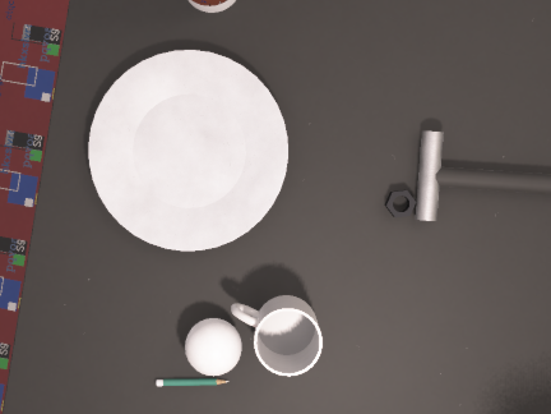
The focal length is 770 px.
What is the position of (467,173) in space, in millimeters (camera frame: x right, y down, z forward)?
(236, -42, 963)

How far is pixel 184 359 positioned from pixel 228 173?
24.8cm

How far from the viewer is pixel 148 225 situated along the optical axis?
3.185 ft

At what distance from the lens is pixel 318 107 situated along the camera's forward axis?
38.61 inches

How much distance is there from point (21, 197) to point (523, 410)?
43.72 inches

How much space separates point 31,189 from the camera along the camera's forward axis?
163.8 cm

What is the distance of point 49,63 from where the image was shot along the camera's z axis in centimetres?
162.5

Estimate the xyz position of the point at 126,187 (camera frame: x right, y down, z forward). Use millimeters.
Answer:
(-190, -25, 973)

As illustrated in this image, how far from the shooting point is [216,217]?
0.976 meters

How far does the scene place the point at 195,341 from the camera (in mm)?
931

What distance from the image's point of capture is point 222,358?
92.7 centimetres

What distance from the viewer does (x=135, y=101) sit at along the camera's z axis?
96.8cm

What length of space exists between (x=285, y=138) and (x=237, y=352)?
269 mm

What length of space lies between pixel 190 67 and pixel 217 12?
0.080 metres

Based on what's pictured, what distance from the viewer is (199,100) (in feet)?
3.198

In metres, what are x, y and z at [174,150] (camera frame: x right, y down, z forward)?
(-0.130, -0.073, 0.978)
